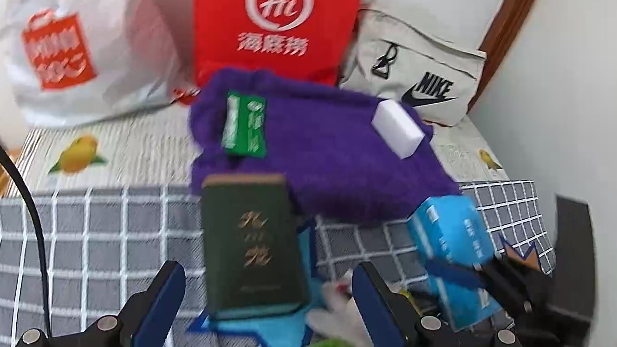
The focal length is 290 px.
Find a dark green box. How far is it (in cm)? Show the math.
Pixel: (250, 241)
Opposite edges: (203, 249), (299, 241)
Span in pixels = √((299 − 203)² + (249 − 241)²) = 96 px
Actual span ≈ 7.7 cm
Depth = focal length × actual span ÷ span in pixels = 290 × 7.7 ÷ 96 = 23.3 cm
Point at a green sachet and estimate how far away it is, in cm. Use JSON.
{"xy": [247, 122], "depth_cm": 37.7}
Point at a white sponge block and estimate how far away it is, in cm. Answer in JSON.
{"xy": [397, 129], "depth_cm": 38.8}
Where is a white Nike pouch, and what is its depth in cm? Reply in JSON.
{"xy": [418, 78], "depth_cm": 41.8}
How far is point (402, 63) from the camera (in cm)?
40.7
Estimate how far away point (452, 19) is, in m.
0.48
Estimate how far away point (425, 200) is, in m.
0.30
